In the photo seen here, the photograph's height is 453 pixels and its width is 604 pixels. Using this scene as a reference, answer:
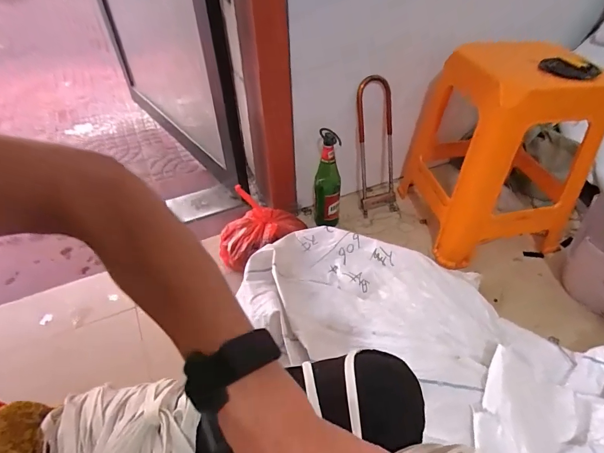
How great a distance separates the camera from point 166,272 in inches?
9.14

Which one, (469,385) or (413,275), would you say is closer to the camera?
(469,385)

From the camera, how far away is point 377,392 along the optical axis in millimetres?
362

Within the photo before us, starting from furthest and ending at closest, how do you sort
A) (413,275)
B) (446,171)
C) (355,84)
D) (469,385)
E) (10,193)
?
(446,171) → (355,84) → (413,275) → (469,385) → (10,193)

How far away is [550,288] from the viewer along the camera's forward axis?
90.7cm

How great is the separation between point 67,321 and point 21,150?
2.417 feet

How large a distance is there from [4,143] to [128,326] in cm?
70.4

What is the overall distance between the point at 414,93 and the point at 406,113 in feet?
0.34

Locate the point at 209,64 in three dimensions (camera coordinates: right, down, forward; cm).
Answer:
(-21.1, -37.9, 89.0)

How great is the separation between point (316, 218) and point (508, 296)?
55.4 cm

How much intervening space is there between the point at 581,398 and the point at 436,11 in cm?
85.8

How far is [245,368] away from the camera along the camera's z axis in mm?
222

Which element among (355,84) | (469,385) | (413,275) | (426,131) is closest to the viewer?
(469,385)

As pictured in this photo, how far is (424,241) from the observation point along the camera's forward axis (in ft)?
3.27

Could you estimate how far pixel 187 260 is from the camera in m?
0.23

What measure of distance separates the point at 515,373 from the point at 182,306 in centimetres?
68.1

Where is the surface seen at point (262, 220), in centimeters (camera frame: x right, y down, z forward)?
(-9.1, -1.5, 90.9)

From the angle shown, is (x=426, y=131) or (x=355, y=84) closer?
(x=355, y=84)

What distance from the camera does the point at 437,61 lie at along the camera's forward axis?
1049 mm

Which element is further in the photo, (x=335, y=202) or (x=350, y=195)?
(x=350, y=195)

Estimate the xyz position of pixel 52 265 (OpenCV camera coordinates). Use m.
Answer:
(-0.598, 0.095, 0.959)

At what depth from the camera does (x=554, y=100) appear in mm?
709

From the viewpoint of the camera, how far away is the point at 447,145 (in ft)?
3.66
